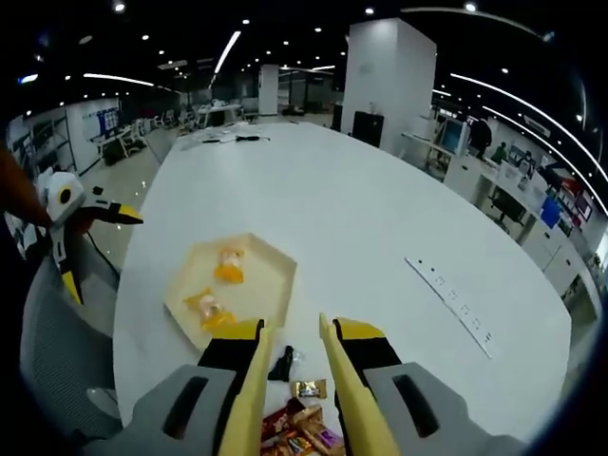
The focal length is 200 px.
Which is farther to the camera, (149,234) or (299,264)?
(149,234)

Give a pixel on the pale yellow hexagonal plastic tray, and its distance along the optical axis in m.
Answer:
(275, 275), 0.328 m

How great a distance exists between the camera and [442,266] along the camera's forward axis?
1.198 feet

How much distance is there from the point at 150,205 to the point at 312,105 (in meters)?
5.989

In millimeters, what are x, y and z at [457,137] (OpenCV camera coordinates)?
(1660, -1006, 1451)

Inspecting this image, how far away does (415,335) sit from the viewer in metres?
0.248

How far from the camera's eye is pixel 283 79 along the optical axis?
4727mm

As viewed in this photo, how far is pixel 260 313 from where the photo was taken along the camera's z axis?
0.892 feet

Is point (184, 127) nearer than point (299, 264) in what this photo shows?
No

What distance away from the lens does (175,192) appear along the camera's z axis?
55.9 cm

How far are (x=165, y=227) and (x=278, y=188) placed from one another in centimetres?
33.9

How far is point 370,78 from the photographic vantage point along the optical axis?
2127 mm

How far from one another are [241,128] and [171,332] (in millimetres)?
1403

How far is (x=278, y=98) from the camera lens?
16.704 feet

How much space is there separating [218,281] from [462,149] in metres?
2.342

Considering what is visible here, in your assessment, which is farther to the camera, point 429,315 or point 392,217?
point 392,217

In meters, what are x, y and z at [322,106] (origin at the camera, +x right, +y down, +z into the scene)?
(0.663, -3.702, 5.065)

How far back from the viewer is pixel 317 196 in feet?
1.847
